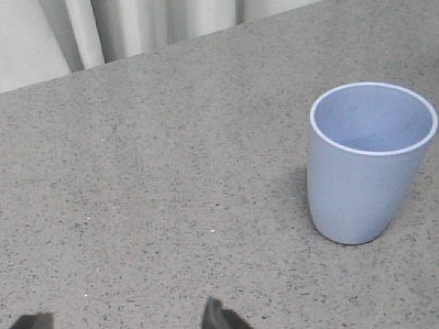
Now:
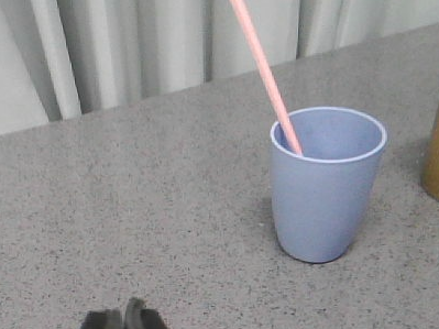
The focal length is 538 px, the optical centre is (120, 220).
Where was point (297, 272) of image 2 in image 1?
[329, 254]
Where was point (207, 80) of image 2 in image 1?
[239, 22]
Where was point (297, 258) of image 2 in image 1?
[330, 238]
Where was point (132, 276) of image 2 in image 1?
[159, 255]
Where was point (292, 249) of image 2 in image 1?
[325, 230]
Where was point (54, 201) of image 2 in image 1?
[78, 167]
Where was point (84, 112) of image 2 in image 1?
[106, 61]
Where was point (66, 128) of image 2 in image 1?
[88, 80]
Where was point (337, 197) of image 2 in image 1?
[377, 186]
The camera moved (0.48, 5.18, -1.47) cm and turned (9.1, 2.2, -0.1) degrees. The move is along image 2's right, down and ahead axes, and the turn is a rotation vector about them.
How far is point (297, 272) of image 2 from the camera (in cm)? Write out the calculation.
In image 1: (329, 254)
Lens distortion: small
With the camera's turn undone = (329, 254) rotated by (-9.1, -2.2, 0.1) degrees = (310, 341)
Shift in y = 341 - 272 = 69 px
Pixels from centre = 341 - 220 = 121 px
Depth = (focal length * move down - pixels from centre * move ahead) / shift = (538 * 5.18 - 121 * (-1.47)) / 69 = (2786.84 - (-177.87)) / 69 = 2964.71 / 69 = 43.0 cm
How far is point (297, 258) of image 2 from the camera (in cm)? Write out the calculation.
In image 1: (330, 238)
Lens distortion: small
With the camera's turn undone = (330, 238) rotated by (-9.1, -2.2, 0.1) degrees = (310, 324)
Shift in y = 324 - 258 = 66 px
Pixels from centre = 324 - 220 = 104 px
Depth = (focal length * move down - pixels from centre * move ahead) / shift = (538 * 5.18 - 104 * (-1.47)) / 66 = (2786.84 - (-152.88)) / 66 = 2939.72 / 66 = 44.5 cm
